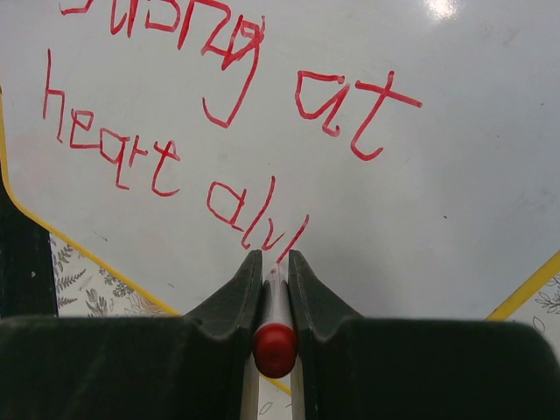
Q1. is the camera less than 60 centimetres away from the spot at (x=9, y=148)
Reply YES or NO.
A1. YES

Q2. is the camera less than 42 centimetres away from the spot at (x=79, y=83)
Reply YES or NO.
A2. YES

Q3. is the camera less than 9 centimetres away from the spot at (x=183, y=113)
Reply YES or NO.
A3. NO

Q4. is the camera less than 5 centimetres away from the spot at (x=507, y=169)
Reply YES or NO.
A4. NO

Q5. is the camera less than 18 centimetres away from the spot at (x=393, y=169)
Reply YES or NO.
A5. YES

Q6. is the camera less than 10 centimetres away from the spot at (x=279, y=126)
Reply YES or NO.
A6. NO

